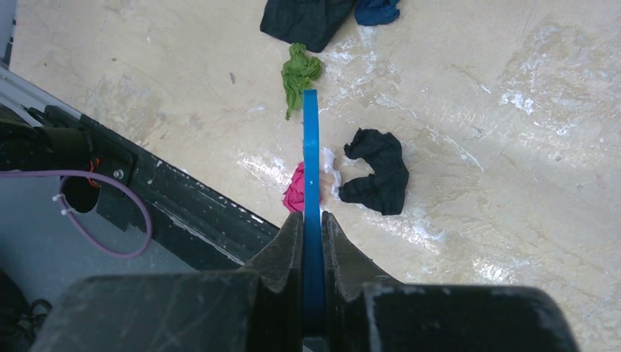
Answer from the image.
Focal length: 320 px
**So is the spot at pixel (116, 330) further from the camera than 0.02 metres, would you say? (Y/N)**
Y

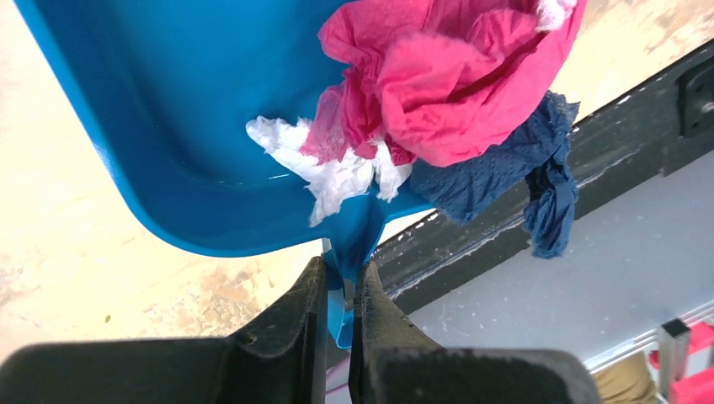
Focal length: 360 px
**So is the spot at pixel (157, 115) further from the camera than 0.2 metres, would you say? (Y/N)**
N

